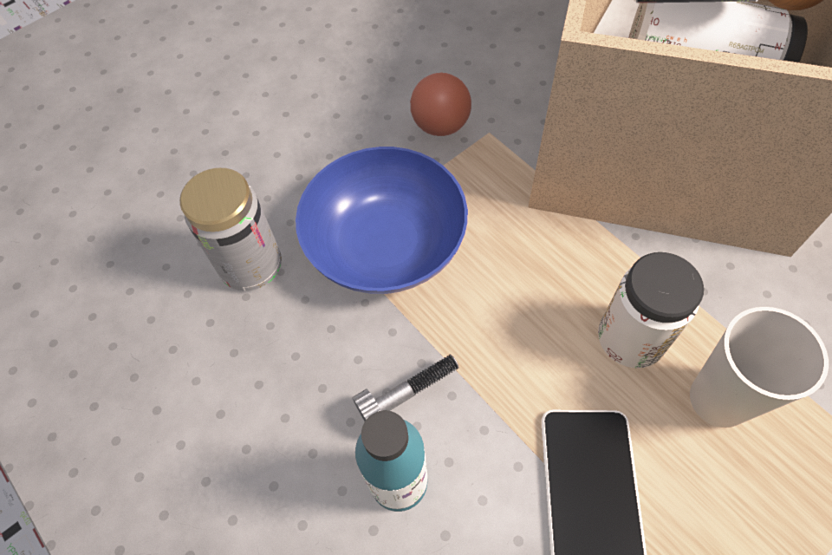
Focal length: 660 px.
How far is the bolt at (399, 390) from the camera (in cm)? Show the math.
Physical span ≈ 9.8 cm
Edge pixels: (357, 408), (459, 366)
Apparent span = sqrt((459 - 357)^2 + (408 - 366)^2) = 110 px
Distance from the camera = focal length * physical span / apparent span = 660 * 9.8 / 110 = 58.8 cm
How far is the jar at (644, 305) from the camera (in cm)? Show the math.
Physical span ≈ 6.0 cm
Edge pixels: (619, 285), (680, 333)
Apparent span = sqrt((680 - 619)^2 + (333 - 285)^2) = 78 px
Distance from the camera = focal length * physical span / apparent span = 660 * 6.0 / 78 = 50.8 cm
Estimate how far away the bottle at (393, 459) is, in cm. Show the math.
Physical span ≈ 4.6 cm
Edge pixels: (362, 475), (423, 445)
Apparent span = sqrt((423 - 362)^2 + (475 - 445)^2) = 68 px
Distance from the camera = focal length * physical span / apparent span = 660 * 4.6 / 68 = 44.6 cm
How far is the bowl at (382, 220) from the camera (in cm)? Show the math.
Physical span ≈ 16.6 cm
Edge pixels: (295, 220), (467, 220)
Apparent span = 467 - 295 = 172 px
Distance from the camera = focal length * physical span / apparent span = 660 * 16.6 / 172 = 63.7 cm
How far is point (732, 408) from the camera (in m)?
0.516
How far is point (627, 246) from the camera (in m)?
0.657
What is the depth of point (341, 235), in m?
0.669
